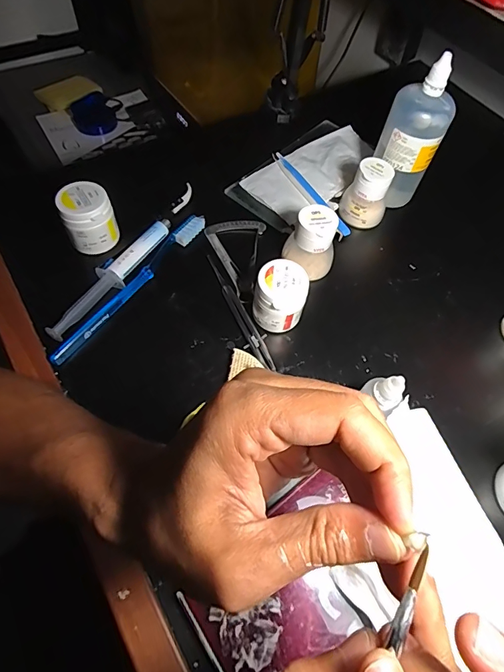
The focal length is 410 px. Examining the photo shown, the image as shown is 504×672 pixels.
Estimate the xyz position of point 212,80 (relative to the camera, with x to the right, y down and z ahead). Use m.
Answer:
(-0.069, -0.446, 0.673)

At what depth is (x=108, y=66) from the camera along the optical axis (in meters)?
0.897

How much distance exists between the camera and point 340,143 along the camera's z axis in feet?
1.586

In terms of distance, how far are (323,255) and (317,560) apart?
0.958 ft

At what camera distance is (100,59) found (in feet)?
2.885

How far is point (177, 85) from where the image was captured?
76.8 cm

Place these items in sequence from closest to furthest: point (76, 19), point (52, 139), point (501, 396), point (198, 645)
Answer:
point (198, 645), point (501, 396), point (52, 139), point (76, 19)

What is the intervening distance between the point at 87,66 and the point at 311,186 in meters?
0.756

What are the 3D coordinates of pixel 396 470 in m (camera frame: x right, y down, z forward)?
(0.050, 0.045, 0.141)

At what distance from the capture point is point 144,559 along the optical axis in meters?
0.282

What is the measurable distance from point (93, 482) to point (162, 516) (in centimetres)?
5.3

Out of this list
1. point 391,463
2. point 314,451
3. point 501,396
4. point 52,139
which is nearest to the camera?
point 391,463

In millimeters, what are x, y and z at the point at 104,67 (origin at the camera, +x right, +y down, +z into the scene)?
(-334, -615, 894)

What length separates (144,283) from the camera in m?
0.377

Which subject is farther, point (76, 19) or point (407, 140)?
point (76, 19)

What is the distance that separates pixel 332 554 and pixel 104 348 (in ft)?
0.889

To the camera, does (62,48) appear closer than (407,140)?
No

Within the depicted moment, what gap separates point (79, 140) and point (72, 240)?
1.605ft

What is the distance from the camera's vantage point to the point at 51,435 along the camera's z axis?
228mm

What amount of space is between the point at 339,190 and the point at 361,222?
50 mm

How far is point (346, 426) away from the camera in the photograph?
0.146 metres

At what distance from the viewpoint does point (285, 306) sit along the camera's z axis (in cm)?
33.1

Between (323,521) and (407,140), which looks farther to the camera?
(407,140)
